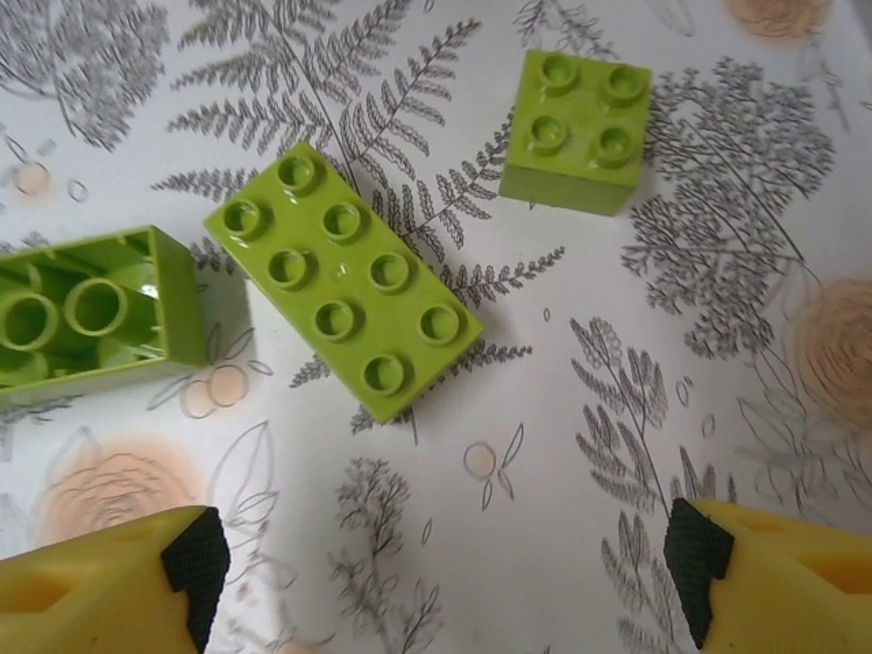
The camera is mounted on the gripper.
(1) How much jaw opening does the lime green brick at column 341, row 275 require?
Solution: 0.030 metres.
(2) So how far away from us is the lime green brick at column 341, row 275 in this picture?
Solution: 0.120 metres.
